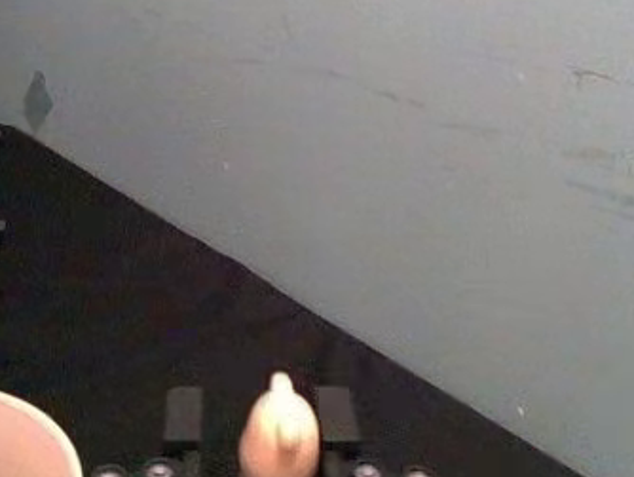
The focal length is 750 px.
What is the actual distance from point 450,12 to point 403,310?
0.661ft

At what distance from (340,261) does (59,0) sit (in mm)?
442

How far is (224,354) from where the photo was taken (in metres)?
0.51

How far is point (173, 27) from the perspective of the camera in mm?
637

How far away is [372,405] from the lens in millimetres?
480

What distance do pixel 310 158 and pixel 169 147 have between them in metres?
0.18

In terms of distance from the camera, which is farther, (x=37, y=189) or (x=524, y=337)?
(x=37, y=189)

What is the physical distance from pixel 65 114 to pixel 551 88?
1.811 feet

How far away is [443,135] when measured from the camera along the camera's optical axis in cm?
47.9

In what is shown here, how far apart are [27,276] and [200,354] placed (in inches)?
6.32

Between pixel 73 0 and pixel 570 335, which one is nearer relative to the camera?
pixel 570 335

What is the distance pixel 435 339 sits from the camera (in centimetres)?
51.6

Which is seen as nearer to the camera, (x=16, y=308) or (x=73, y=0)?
(x=16, y=308)

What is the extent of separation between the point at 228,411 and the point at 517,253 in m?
0.20

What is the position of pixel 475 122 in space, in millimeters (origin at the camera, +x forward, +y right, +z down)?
(462, 94, -71)

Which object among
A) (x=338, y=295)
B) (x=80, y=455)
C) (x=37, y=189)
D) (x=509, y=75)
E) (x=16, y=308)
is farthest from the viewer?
(x=37, y=189)

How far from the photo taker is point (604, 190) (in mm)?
419

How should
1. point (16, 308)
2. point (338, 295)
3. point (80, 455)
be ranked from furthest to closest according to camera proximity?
point (338, 295) > point (16, 308) > point (80, 455)

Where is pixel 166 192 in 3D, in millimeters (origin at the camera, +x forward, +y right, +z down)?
(695, -143, -43)

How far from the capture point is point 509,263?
46.7 centimetres

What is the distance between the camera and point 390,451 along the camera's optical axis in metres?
0.44

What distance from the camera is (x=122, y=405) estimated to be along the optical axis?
1.447 feet

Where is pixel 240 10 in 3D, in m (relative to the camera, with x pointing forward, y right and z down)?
(0.577, -0.061, -0.180)
